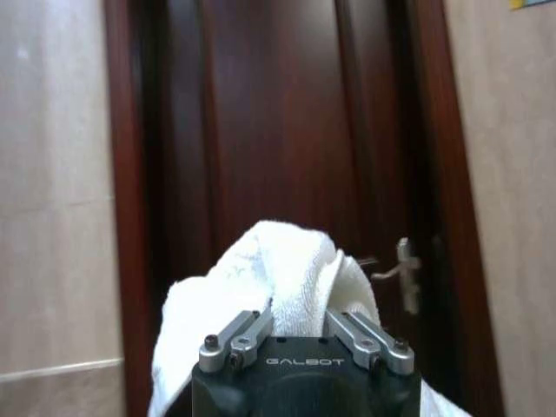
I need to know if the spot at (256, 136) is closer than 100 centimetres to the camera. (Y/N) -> Y
